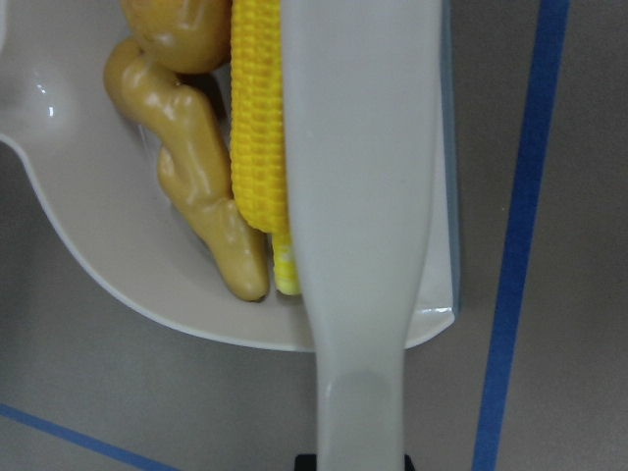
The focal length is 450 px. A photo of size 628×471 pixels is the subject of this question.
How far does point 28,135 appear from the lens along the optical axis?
191 mm

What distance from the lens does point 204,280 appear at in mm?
213

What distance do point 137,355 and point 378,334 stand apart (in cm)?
20.8

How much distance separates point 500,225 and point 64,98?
197mm

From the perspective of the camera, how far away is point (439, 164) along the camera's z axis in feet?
0.631

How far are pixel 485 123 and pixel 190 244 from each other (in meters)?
0.146

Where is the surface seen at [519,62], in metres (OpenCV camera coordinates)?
(0.079, -0.066, 0.175)

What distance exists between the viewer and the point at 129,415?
0.292 metres

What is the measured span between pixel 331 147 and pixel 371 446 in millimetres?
81

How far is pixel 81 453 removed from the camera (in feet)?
1.043

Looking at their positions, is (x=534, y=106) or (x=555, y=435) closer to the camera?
(x=534, y=106)

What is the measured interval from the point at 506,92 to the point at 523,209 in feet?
0.155

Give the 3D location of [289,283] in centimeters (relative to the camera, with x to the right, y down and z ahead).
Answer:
(-1.0, 2.0, 18.8)

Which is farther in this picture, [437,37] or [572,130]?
[572,130]

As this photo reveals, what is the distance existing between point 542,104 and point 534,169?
2.5cm

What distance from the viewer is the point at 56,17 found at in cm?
18.7

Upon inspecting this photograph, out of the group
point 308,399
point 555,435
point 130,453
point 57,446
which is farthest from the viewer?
point 57,446

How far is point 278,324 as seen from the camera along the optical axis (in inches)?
7.62

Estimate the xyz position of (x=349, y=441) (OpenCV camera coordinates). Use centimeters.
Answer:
(0.9, 5.7, 12.4)

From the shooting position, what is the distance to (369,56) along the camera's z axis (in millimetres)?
107

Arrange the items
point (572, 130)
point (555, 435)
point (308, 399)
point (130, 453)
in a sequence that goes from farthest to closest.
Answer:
point (130, 453)
point (308, 399)
point (555, 435)
point (572, 130)

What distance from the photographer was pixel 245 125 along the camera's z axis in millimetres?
168

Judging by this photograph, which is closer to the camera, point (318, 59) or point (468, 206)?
point (318, 59)
